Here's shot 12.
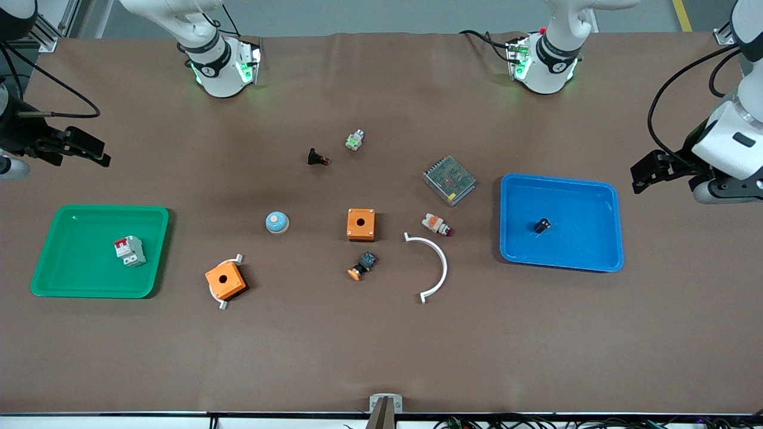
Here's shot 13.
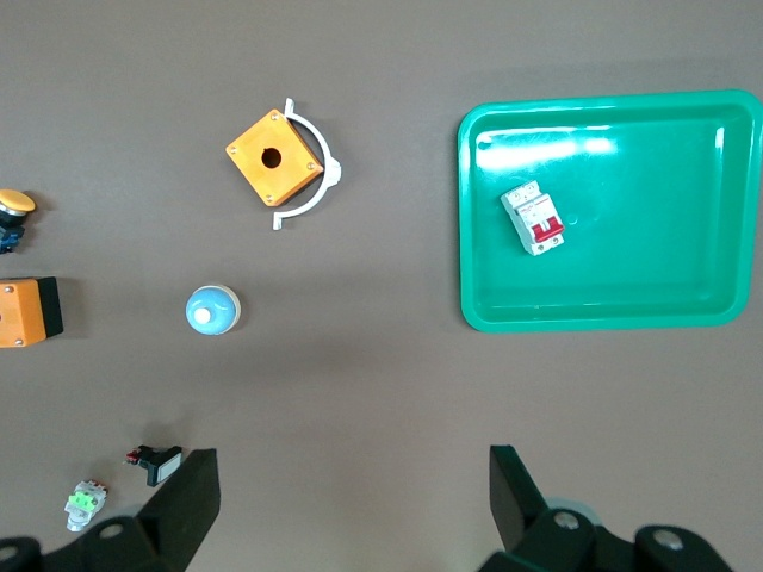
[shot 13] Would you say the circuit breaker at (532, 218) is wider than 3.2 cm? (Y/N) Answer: Y
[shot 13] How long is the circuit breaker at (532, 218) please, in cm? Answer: 7.6 cm
